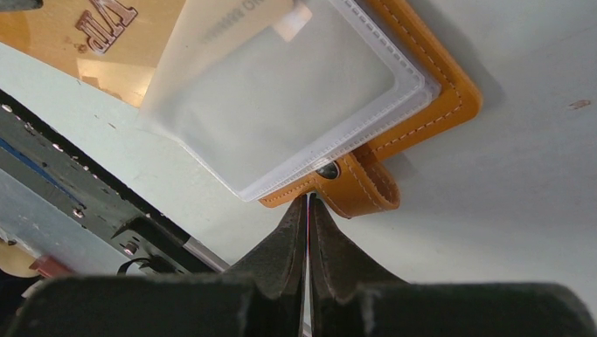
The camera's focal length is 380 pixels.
Prompt: What is the depth value of the sleeves @ (287,99)? A rough figure will do.
Response: Approx. 99 mm

Prompt: Depth estimate for the surface at (275,142), please. A rough figure will do.
Response: Approx. 114 mm

Prompt: Need to know the nearer one: the surface at (464,115) or the surface at (72,40).
Response: The surface at (464,115)

Prompt: Please tell me the depth of the surface at (2,325) as seen from the camera. A rough figure will do.
Response: Approx. 752 mm

Prompt: Give the depth of the snap strap @ (364,191) relative to the camera. A rough figure will do.
Response: Approx. 112 mm

Prompt: Judging by depth only, is the surface at (487,5) nearer to the viewer than the card @ (33,17)? Return a boolean.
Response: True

Prompt: Guess how far the surface at (49,261) is from the lens. A rough figure will do.
Response: Approx. 556 mm

